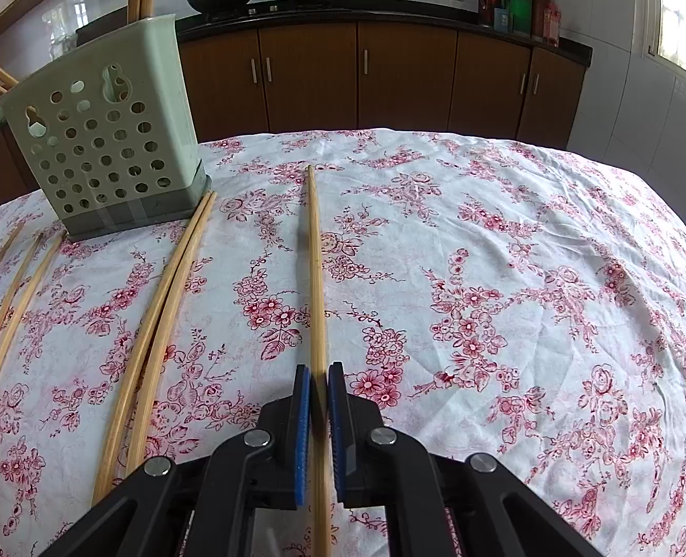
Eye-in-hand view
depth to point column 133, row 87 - 5.0 inches
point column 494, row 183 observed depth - 9.5 inches
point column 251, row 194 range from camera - 8.5 inches
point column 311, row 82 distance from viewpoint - 42.4 inches
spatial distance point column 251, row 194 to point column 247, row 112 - 44.8 inches
